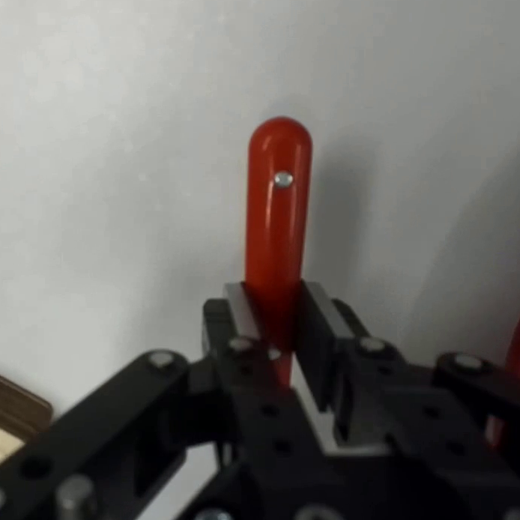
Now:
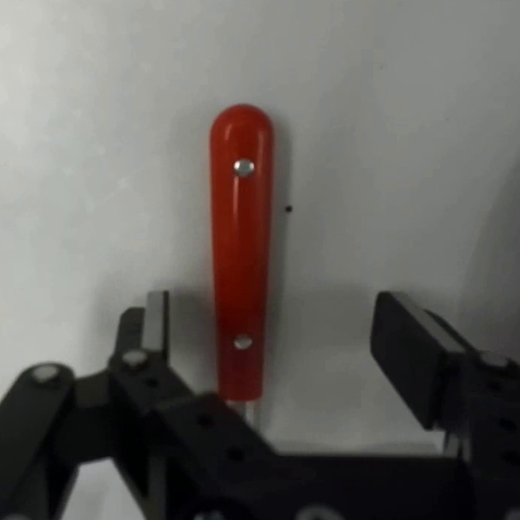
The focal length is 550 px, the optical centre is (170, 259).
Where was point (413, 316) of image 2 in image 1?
on the gripper
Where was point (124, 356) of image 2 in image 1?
on the gripper
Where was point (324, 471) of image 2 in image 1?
on the gripper
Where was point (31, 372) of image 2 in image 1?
on the gripper
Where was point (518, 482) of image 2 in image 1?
on the gripper
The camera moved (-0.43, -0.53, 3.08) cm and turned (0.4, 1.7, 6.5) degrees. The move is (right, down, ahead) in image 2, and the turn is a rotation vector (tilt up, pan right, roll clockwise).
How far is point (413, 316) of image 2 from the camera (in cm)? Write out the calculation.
In image 1: it moves with the camera, so can't triangulate
Estimated depth ≈ 14.7 cm
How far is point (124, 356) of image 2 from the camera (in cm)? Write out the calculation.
In image 1: it moves with the camera, so can't triangulate
Estimated depth ≈ 12.2 cm
